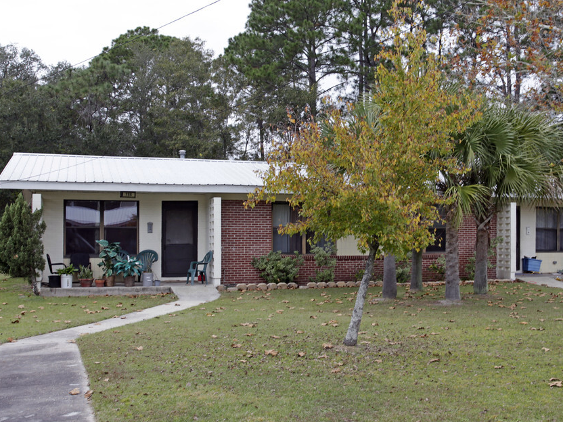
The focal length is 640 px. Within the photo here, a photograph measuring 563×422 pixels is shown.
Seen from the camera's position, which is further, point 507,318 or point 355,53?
point 355,53

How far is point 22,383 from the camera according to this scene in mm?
6750

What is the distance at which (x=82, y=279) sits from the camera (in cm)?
1568

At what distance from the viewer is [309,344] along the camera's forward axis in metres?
8.50

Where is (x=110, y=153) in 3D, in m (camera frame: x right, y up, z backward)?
(-8.72, 2.93, -33.72)

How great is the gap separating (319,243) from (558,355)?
413 inches

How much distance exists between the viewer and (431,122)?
8156mm

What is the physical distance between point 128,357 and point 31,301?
7.22 meters

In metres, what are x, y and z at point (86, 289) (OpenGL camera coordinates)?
(-4.49, -1.83, -15.30)

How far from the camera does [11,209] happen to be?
56.0 ft

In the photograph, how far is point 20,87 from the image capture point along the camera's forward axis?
111 feet

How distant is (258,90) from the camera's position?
32709 mm

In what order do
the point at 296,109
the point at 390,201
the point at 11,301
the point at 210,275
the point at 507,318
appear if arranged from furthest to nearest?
the point at 296,109 → the point at 210,275 → the point at 11,301 → the point at 507,318 → the point at 390,201

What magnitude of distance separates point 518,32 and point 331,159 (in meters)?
18.1

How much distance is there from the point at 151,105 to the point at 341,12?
11.1 meters

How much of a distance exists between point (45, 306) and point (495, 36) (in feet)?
58.4

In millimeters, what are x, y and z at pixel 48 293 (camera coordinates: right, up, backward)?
(-5304, -1895, -15145)

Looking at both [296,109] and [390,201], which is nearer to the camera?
[390,201]

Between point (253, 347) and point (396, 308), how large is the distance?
16.3 feet

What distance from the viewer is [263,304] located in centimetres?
1343

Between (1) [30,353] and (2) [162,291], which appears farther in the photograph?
(2) [162,291]

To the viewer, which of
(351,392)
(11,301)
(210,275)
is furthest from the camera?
(210,275)

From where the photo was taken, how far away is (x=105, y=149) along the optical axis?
110 ft
